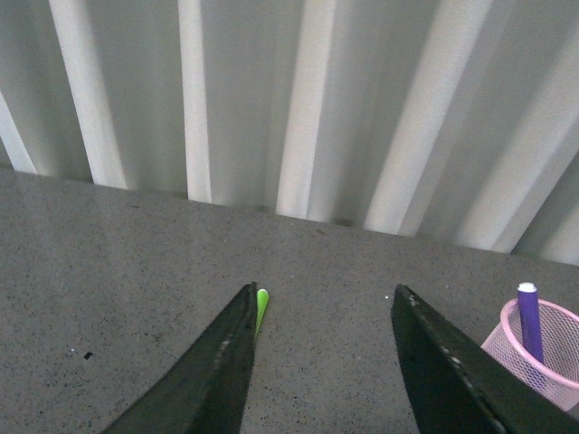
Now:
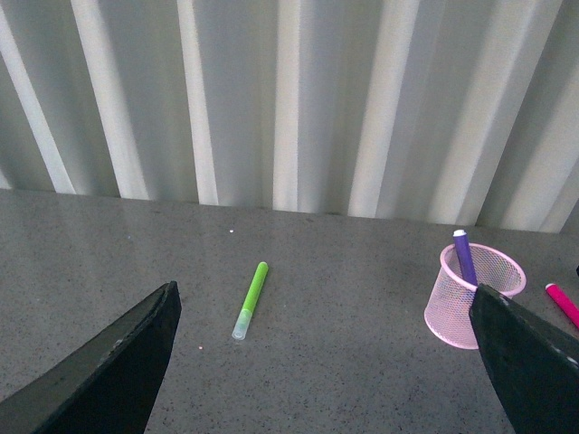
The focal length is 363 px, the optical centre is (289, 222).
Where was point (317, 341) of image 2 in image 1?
[330, 413]
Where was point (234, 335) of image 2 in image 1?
hidden
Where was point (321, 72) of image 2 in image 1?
[356, 52]
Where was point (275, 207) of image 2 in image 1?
[279, 211]
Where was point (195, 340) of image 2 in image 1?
hidden
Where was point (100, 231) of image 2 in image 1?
[62, 227]
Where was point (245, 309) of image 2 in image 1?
hidden
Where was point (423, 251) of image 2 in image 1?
[456, 285]
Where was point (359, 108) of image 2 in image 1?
[396, 101]
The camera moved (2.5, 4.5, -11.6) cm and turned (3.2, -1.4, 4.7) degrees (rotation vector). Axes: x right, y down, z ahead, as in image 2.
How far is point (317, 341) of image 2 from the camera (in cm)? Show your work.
Same point in image 1: (330, 413)
Lens distortion: small
With the camera's turn undone = (330, 413) rotated by (-3.2, 1.4, -4.7) degrees = (357, 436)
Disparity in y = 436 - 341 = 95 px
Pixels from centre = 436 - 222 = 214 px
Depth = (focal length * move down - pixels from centre * move ahead) / disparity = (363 * 4.5 - 214 * (-11.6)) / 95 = (1633.5 - (-2482.4)) / 95 = 4115.9 / 95 = 43.3 cm
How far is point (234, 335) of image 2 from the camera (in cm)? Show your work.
Same point in image 1: hidden, so can't triangulate
Depth: about 42.8 cm
